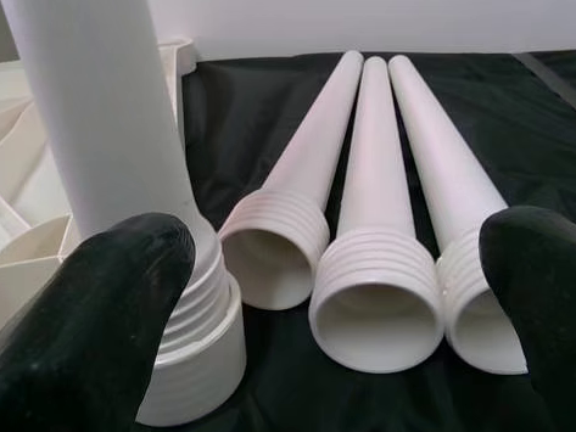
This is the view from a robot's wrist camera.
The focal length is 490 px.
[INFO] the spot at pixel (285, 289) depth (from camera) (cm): 24.8
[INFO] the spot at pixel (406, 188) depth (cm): 27.8
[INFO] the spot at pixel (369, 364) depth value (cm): 20.6
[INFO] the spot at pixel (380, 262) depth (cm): 19.9
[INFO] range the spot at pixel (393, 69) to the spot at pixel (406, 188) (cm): 25.4
